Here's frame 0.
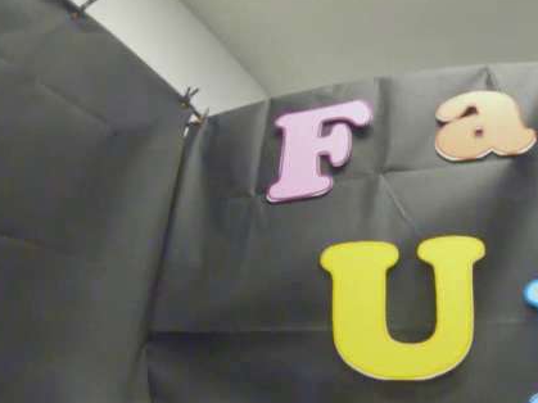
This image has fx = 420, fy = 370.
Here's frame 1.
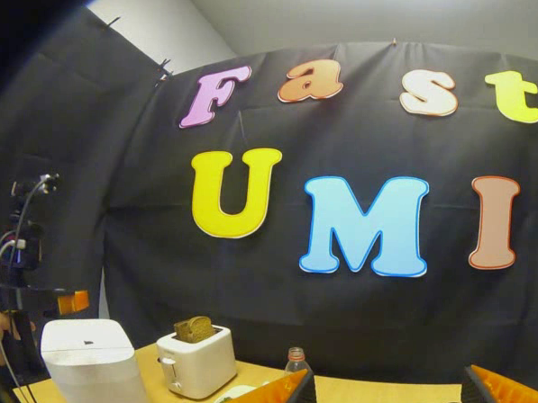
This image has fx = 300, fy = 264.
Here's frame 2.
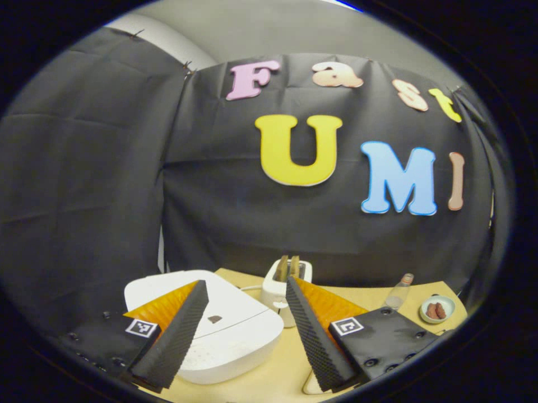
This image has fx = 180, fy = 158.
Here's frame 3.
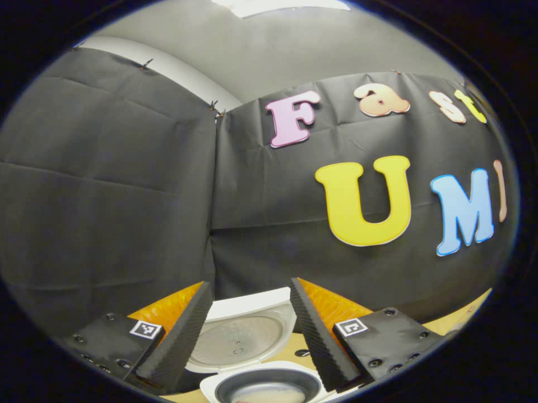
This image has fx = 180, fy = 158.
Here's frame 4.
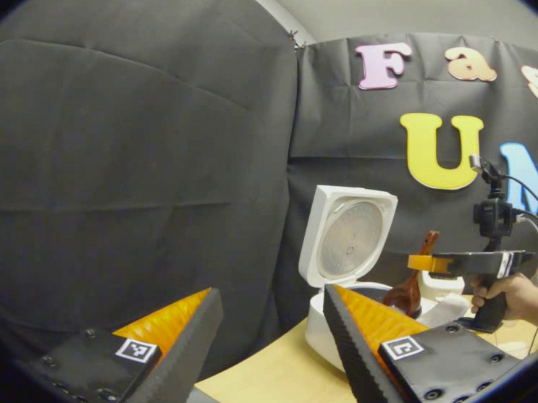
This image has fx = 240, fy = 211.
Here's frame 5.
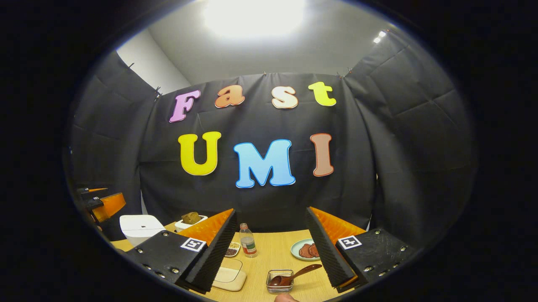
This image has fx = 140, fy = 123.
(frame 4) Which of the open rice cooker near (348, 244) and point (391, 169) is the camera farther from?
point (391, 169)
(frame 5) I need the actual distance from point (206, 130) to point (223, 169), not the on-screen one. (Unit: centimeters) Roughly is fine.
32
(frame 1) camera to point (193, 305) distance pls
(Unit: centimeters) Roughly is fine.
92
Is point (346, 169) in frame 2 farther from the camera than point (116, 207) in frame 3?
Yes
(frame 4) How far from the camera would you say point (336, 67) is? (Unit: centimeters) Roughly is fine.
101
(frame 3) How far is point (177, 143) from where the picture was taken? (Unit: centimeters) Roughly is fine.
75
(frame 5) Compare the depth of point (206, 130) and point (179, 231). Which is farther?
point (206, 130)
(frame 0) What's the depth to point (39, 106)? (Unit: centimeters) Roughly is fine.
93
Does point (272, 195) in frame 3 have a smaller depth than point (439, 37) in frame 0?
Yes
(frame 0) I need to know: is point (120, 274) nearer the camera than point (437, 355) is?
No
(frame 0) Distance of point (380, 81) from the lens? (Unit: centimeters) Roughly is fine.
121
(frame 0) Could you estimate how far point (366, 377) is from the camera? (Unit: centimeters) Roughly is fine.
76
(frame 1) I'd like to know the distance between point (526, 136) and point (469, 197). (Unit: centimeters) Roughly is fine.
33
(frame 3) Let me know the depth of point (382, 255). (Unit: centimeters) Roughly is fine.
50
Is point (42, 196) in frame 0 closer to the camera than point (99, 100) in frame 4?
No
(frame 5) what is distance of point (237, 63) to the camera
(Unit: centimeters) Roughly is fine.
171
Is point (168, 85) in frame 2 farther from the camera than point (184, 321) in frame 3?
Yes
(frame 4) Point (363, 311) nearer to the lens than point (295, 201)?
Yes
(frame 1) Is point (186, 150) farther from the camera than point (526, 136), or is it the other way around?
point (186, 150)
